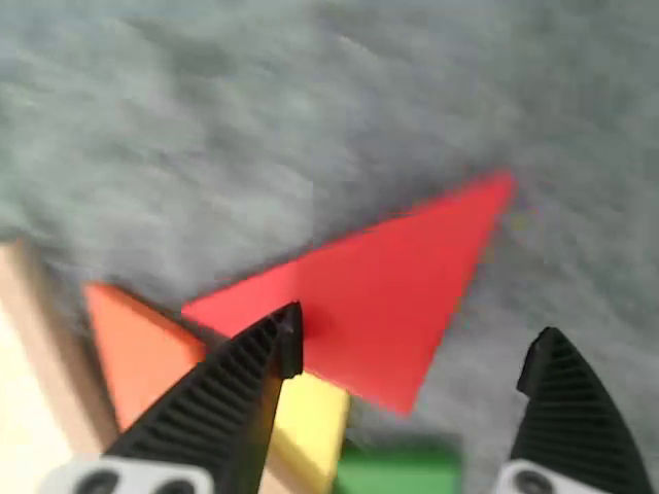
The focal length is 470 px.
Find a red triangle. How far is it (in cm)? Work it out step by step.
Location: (378, 292)
Opposite edges: (345, 238), (413, 400)
Span in pixels = sqrt((413 - 345)^2 + (400 - 238)^2) = 176 px
Actual span ≈ 4.7 cm
Depth = focal length * actual span / span in pixels = 470 * 4.7 / 176 = 12.6 cm
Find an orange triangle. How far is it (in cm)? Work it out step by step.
Location: (147, 352)
Opposite edges: (100, 358), (187, 332)
Span in pixels = sqrt((187 - 100)^2 + (358 - 332)^2) = 91 px
Actual span ≈ 2.6 cm
Depth = focal length * actual span / span in pixels = 470 * 2.6 / 91 = 13.4 cm
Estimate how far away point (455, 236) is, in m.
0.113
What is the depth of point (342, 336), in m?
0.125
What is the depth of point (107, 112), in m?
0.122
